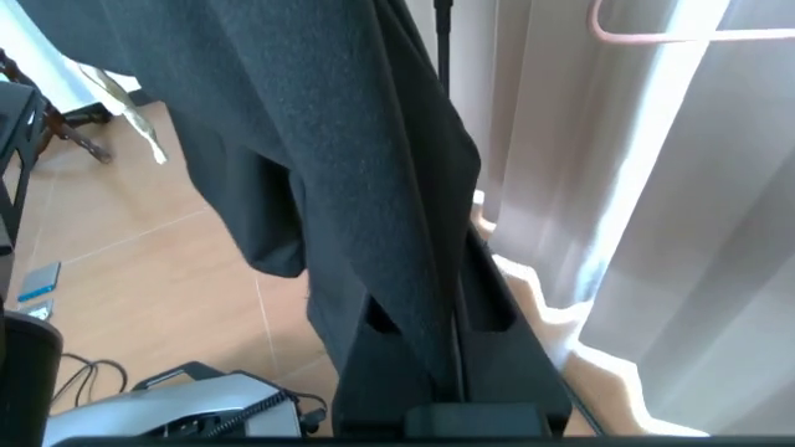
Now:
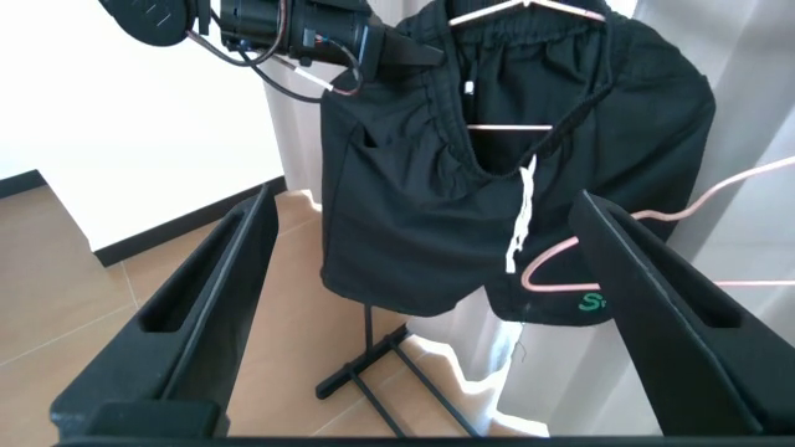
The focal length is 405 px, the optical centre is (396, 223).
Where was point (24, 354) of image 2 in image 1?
[152, 233]
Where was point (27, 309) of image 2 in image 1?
[157, 199]
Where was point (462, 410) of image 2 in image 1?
[540, 338]
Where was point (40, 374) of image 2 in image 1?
[163, 250]
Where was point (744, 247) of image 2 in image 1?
out of view
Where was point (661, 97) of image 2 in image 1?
out of view
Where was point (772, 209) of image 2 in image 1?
out of view
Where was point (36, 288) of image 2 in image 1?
[164, 182]
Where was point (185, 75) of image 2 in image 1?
out of view
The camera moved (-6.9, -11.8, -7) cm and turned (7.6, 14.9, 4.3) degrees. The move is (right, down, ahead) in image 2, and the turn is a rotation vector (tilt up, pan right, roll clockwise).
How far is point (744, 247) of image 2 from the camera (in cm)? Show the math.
Match in image 1: out of view, so can't triangulate
Depth by eye ~ 50.6 cm
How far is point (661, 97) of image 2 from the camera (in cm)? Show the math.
Match in image 1: out of view, so can't triangulate
Depth by eye ~ 44.2 cm
